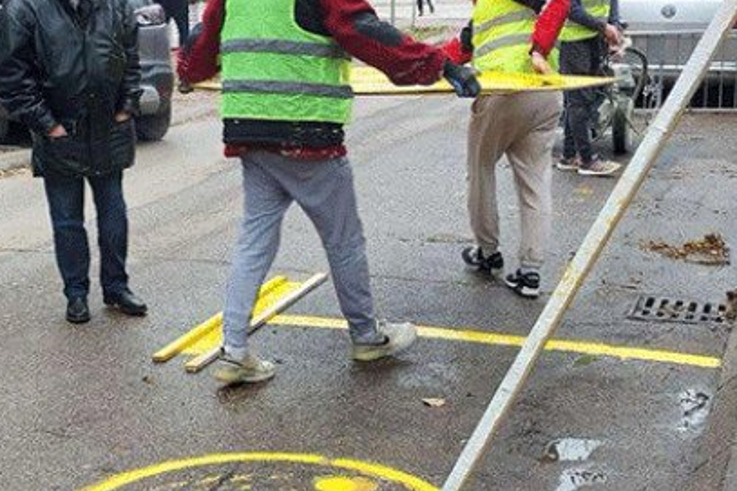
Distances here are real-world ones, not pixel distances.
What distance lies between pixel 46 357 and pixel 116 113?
4.19 ft

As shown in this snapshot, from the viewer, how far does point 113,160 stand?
661cm

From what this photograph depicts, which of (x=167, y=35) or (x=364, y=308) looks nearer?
(x=364, y=308)

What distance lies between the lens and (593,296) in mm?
7229

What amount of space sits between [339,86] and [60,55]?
1604 mm

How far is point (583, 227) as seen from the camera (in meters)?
8.80

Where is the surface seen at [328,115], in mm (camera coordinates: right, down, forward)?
(-161, -526, 5480)

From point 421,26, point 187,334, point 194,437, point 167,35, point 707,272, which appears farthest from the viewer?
point 421,26

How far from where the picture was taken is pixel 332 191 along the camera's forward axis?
18.6ft

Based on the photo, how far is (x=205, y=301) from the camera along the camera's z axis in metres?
7.10

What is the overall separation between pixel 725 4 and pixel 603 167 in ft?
25.8

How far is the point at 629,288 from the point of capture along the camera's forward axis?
24.2 ft

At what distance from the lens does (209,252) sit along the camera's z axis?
8.17 m

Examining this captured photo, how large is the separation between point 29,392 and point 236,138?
1392 millimetres

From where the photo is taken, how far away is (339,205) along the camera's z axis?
572 centimetres

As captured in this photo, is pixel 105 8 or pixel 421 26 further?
pixel 421 26

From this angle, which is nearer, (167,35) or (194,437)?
(194,437)

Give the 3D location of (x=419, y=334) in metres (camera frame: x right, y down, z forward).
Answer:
(0.24, 0.42, 6.51)

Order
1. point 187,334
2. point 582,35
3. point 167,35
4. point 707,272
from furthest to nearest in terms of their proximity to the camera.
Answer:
1. point 167,35
2. point 582,35
3. point 707,272
4. point 187,334

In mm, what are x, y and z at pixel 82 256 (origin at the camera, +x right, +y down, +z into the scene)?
(-1422, 55, 6688)

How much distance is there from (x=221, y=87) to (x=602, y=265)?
119 inches

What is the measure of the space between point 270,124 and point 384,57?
20.9 inches

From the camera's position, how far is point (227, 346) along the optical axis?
18.7 ft
